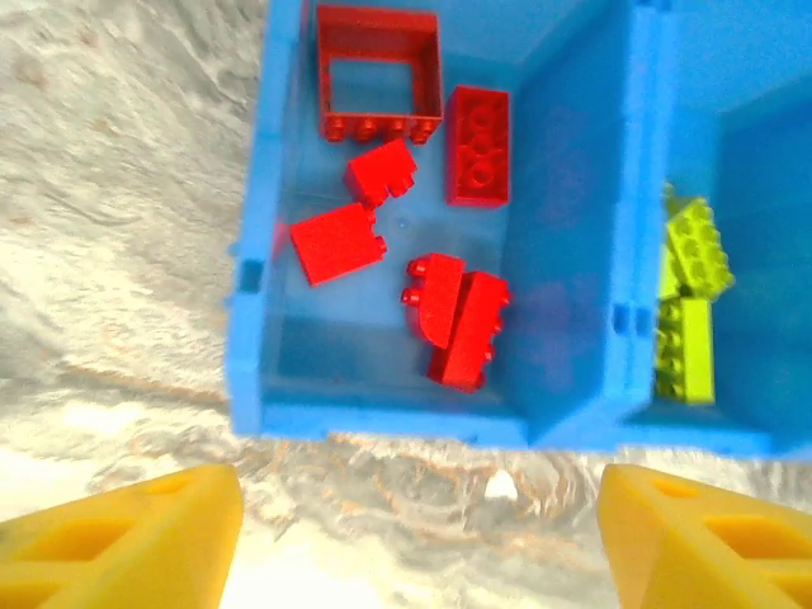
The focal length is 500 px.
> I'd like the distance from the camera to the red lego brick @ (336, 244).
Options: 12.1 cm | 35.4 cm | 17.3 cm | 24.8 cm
24.8 cm
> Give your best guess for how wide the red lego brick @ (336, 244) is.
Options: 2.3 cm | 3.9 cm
3.9 cm
